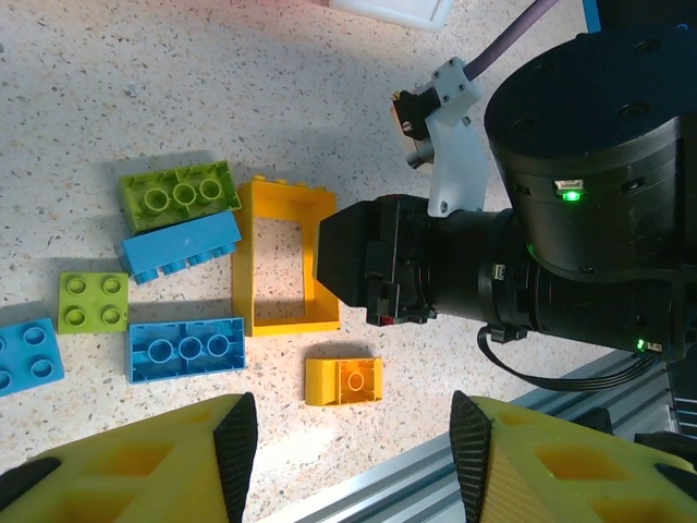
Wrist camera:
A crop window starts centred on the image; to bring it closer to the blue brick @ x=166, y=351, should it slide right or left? left
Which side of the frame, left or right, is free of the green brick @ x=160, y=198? right
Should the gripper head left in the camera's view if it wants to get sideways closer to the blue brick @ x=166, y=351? yes
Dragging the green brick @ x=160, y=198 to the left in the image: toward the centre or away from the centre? away from the centre
